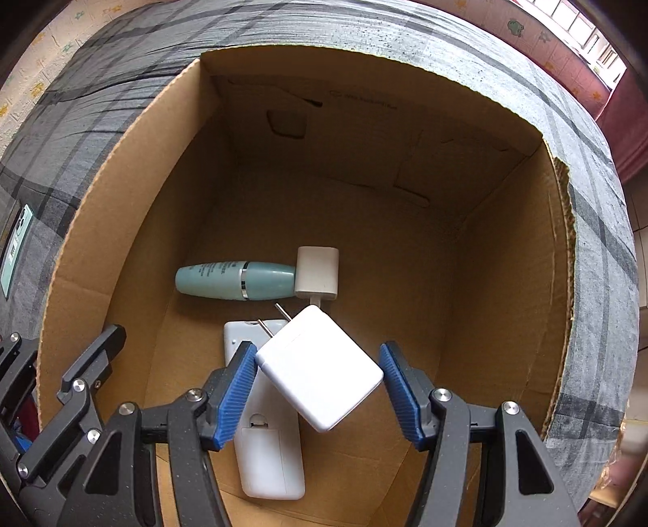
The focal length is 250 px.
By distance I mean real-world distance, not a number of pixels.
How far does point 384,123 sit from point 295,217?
3.79 inches

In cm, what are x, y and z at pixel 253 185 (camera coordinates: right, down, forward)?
(-5.5, -7.9, 19.2)

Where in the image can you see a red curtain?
[620, 118]

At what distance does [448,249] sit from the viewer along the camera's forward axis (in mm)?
180

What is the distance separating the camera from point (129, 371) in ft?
0.444

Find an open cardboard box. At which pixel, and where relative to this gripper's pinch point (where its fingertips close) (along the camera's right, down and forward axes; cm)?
(122,191), offset (-10.2, -8.3, -3.8)

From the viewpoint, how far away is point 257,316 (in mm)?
170

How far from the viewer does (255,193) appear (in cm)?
19.1

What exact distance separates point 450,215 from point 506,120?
106 millimetres

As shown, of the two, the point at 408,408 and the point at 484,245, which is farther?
the point at 484,245

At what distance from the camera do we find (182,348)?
16.6 centimetres

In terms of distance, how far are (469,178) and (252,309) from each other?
17.9 cm

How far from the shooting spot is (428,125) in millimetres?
115

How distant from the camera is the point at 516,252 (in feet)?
0.347

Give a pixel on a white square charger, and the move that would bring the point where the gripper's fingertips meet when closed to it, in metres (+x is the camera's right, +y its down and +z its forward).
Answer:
(320, 369), offset (-0.001, 0.003, -0.023)

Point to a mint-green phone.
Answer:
(14, 247)

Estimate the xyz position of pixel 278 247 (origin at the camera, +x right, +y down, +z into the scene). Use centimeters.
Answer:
(-3.1, -2.4, 18.1)

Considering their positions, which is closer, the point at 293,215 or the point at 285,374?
the point at 285,374

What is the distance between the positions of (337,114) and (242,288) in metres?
0.127

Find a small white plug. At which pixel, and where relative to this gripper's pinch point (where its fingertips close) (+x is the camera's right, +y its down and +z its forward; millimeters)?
(317,274), offset (-3, -41, 21)

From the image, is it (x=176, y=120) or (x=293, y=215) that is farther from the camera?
(x=293, y=215)

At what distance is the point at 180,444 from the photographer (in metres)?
0.052

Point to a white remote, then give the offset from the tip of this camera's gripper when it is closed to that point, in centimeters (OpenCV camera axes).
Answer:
(267, 438), offset (-3.4, 6.4, 0.5)
